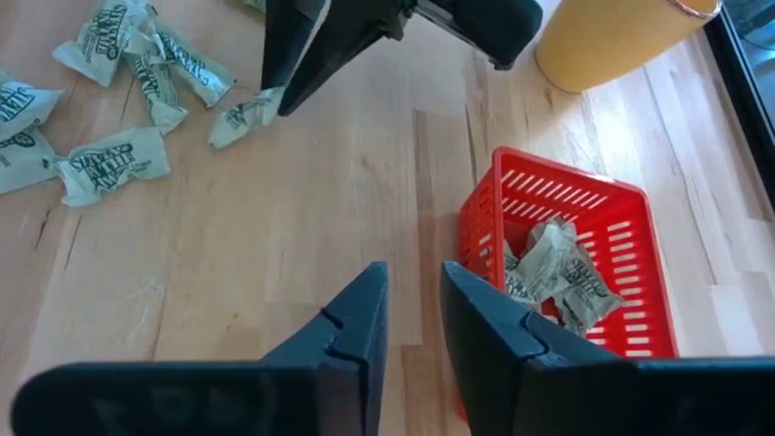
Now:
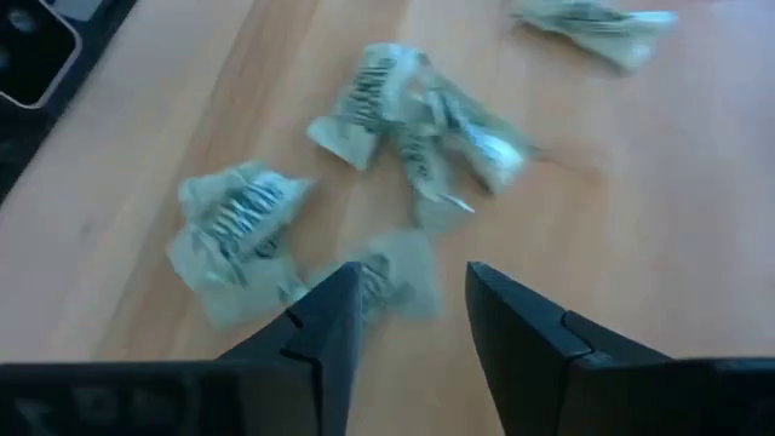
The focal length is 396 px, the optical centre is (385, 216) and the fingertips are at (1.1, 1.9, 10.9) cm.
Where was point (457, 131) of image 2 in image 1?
[177, 63]
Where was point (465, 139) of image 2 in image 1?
[184, 69]
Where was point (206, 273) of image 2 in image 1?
out of view
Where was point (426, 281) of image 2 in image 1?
[159, 155]
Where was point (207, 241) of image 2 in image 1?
out of view
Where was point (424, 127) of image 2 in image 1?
[153, 58]
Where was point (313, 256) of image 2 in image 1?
[68, 145]
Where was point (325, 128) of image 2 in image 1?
[70, 53]
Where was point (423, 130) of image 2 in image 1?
[152, 60]
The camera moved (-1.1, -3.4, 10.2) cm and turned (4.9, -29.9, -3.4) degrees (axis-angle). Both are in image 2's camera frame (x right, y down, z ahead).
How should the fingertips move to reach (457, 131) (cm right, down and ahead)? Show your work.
Match in image 1: (177, 63)
Lens distortion: too large to triangulate
Depth by eye ≈ 12.9 cm
Right of the camera = (x − centre x) × depth ÷ focal length = (457 − 385) × 12.9 ÷ 396 = 2.3 cm
Down from the camera = (y − centre y) × depth ÷ focal length = (131 − 216) × 12.9 ÷ 396 = -2.8 cm
Offset = (right, down, depth) − fingertips = (2.3, -2.8, 12.9) − (1.1, 1.9, 10.9) = (1.2, -4.7, 2.0) cm
Would the fingertips close on that exact spot? no
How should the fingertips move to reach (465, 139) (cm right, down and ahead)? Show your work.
Match in image 1: (184, 69)
Lens distortion: too large to triangulate
Depth by eye ≈ 13.0 cm
Right of the camera = (x − centre x) × depth ÷ focal length = (465 − 385) × 13.0 ÷ 396 = 2.6 cm
Down from the camera = (y − centre y) × depth ÷ focal length = (139 − 216) × 13.0 ÷ 396 = -2.5 cm
Offset = (right, down, depth) − fingertips = (2.6, -2.5, 13.0) − (1.1, 1.9, 10.9) = (1.5, -4.4, 2.1) cm
Would the fingertips close on that exact spot? no
